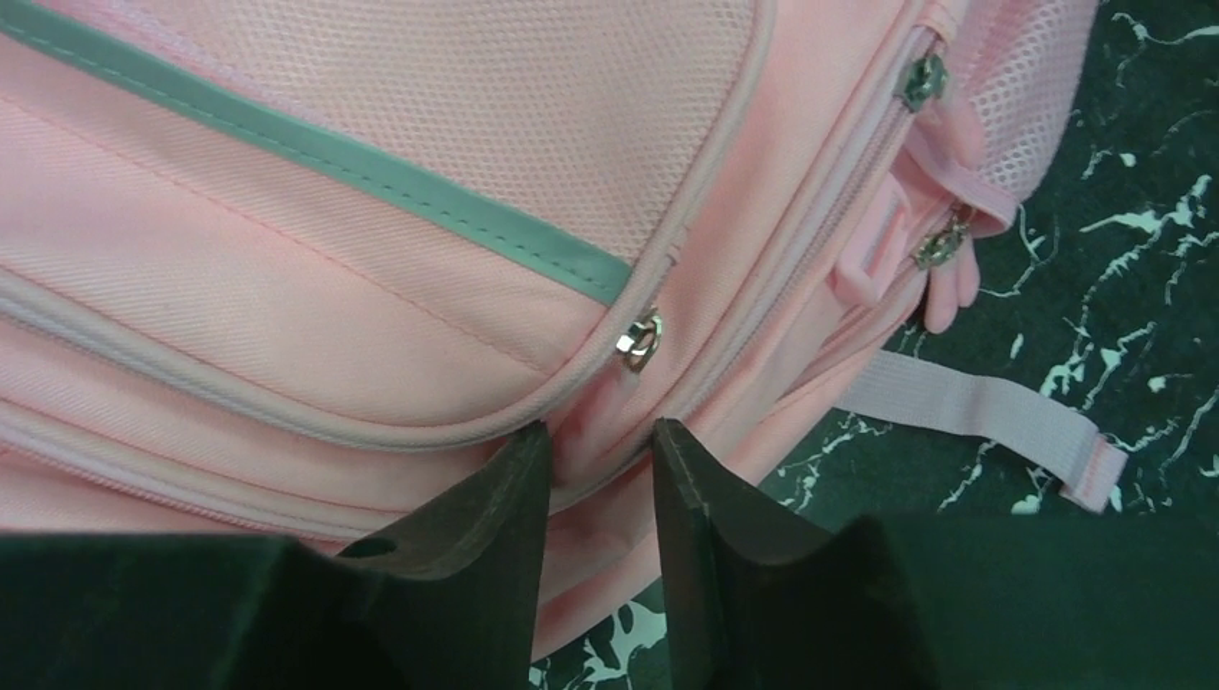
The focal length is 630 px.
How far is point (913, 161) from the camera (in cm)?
17.8
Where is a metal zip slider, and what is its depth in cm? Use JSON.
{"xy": [637, 348], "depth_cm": 13.3}
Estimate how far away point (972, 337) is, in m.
0.230
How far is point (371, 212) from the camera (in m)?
0.118
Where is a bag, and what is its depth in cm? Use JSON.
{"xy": [400, 226], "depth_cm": 11.9}
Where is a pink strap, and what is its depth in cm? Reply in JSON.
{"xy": [907, 391], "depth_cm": 22.2}
